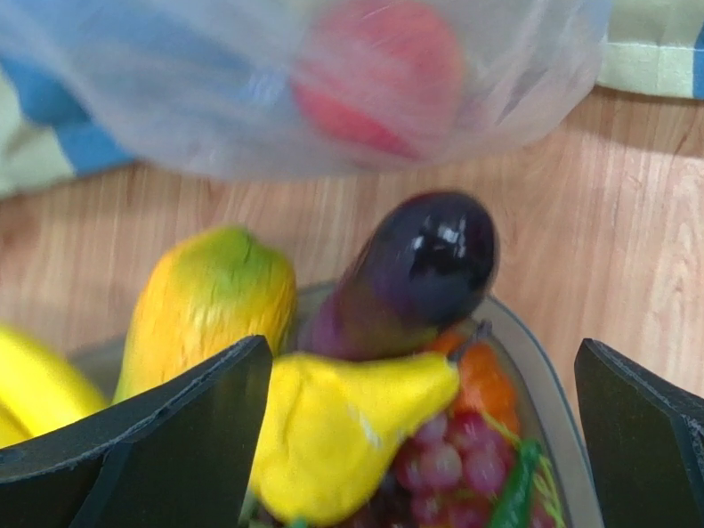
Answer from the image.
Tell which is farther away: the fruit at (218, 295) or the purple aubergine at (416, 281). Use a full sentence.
Of the fruit at (218, 295) and the purple aubergine at (416, 281), the one with the larger depth is the fruit.
